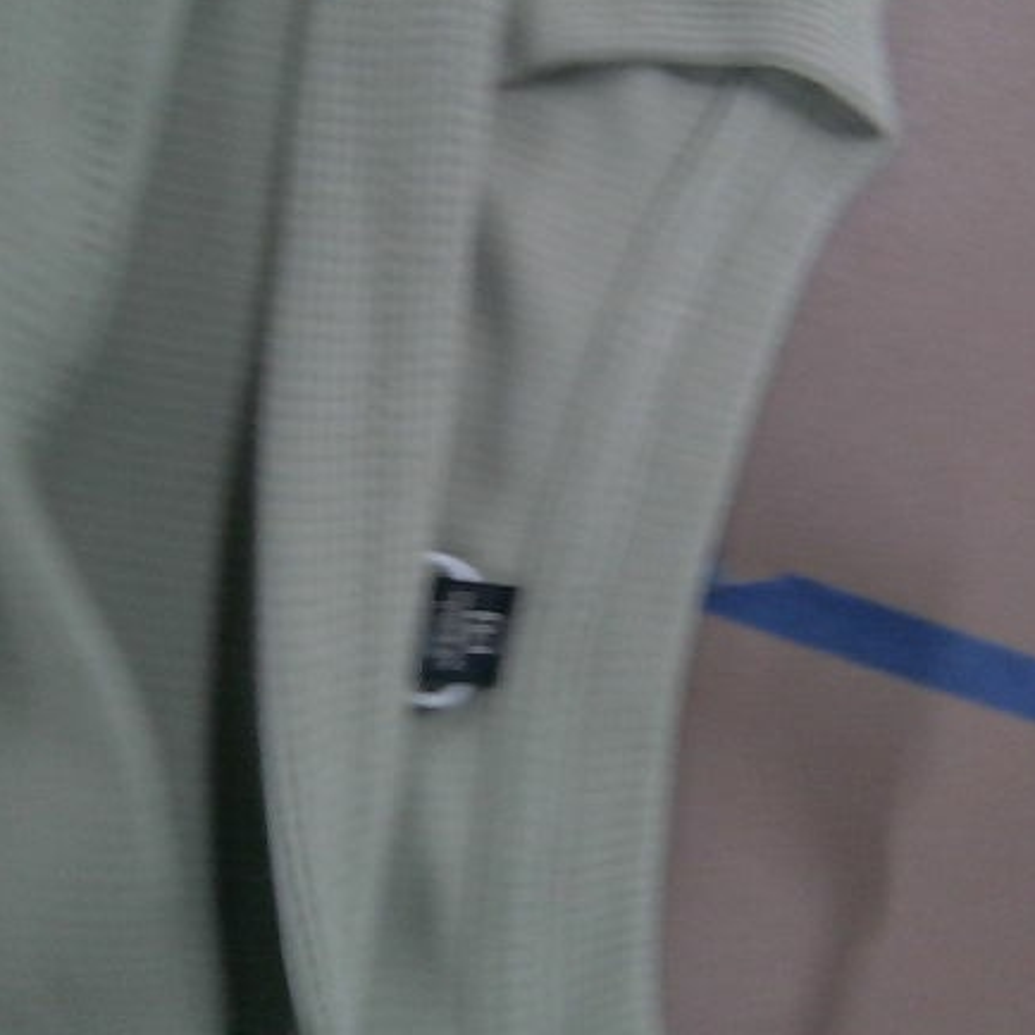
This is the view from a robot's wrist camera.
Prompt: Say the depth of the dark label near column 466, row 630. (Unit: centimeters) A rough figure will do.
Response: Looks like 15 centimeters.

